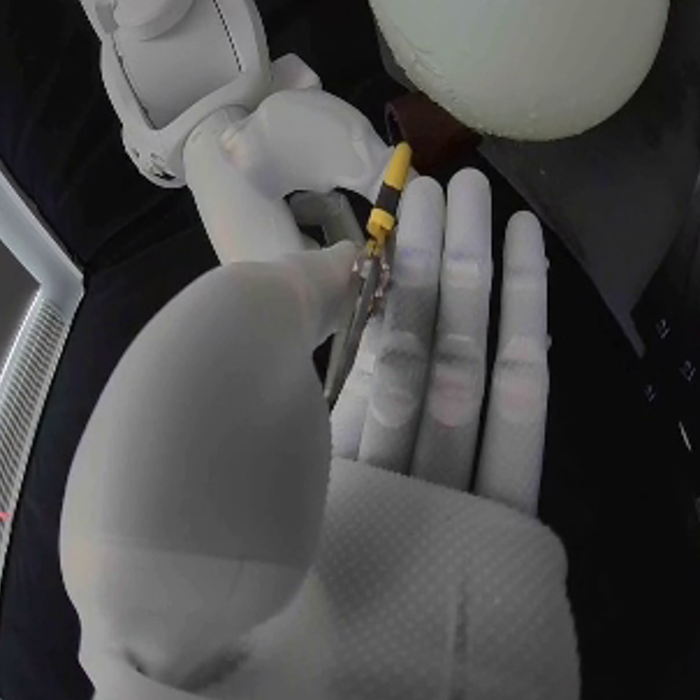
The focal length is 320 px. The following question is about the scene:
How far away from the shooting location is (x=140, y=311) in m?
0.95

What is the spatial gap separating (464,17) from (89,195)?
1.53m

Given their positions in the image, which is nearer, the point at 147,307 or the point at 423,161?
the point at 423,161

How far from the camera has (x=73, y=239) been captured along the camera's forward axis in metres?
1.08

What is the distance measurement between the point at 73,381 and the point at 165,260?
0.56m

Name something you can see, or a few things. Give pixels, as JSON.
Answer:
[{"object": "blades", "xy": [367, 283]}]

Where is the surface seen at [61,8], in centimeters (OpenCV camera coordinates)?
(-91.5, -90.1, 48.0)

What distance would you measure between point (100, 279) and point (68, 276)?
0.18m

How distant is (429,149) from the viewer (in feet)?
1.17

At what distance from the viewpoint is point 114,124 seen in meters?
0.83

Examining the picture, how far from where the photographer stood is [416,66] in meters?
0.13

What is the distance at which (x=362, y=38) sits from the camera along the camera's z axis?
952 mm

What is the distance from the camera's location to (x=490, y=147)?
36.1 centimetres

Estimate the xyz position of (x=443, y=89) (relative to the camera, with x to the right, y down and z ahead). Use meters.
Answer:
(0.049, -0.097, 0.128)

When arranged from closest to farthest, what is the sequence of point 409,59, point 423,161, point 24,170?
point 409,59, point 423,161, point 24,170

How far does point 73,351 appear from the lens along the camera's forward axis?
3.328ft

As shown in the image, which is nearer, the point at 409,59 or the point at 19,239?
the point at 409,59

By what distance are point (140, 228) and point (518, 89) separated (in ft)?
4.92
